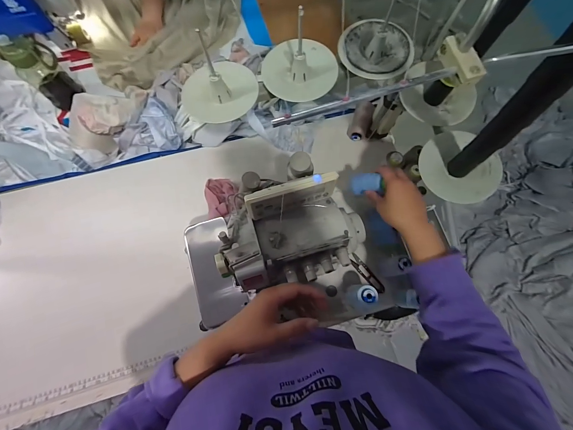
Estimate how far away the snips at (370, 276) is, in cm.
66.7
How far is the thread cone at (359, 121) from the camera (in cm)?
75.3
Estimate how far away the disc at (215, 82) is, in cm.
41.1
